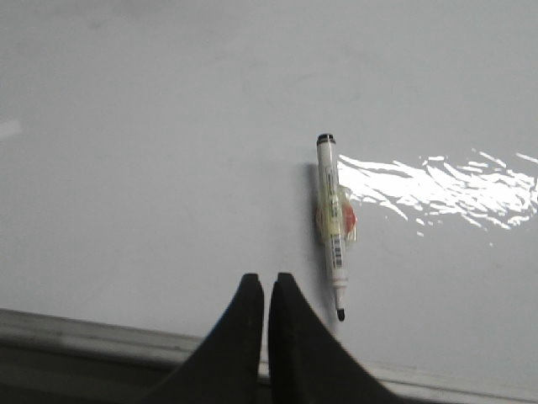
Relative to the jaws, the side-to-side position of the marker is 0.049 m right.
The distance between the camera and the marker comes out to 0.302 m.
